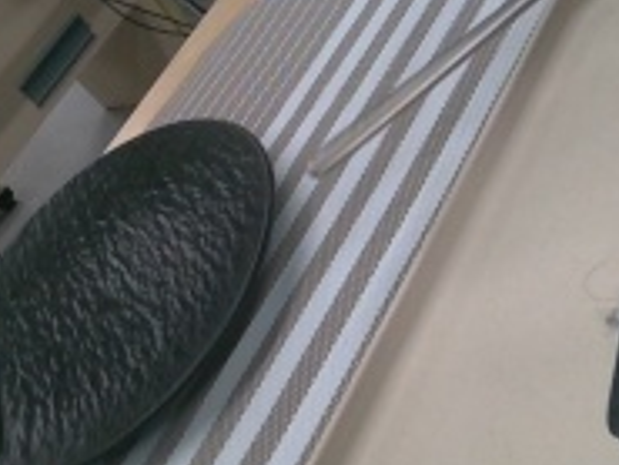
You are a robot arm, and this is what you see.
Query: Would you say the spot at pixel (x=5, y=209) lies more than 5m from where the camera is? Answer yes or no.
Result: no
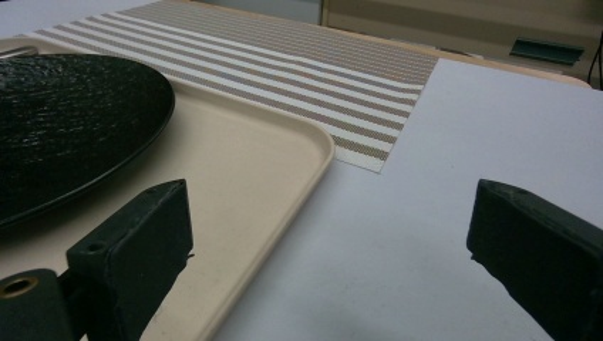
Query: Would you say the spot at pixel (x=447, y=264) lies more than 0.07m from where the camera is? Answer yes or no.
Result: yes
